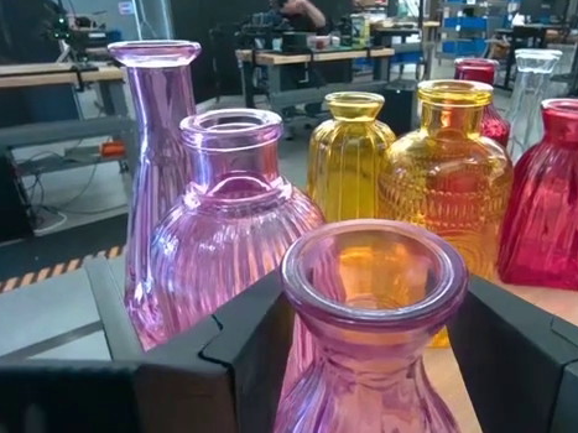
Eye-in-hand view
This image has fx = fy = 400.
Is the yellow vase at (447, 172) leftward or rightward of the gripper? right
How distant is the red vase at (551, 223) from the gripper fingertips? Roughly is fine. roughly 177 mm
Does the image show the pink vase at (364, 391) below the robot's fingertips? yes
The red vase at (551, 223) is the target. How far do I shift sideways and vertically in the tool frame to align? right by 118 mm and down by 32 mm
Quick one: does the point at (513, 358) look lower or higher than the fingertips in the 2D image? lower
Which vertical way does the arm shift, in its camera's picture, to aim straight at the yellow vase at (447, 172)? up
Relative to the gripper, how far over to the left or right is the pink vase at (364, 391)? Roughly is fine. left by 5 mm
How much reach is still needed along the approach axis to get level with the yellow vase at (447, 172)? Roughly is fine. roughly 79 mm
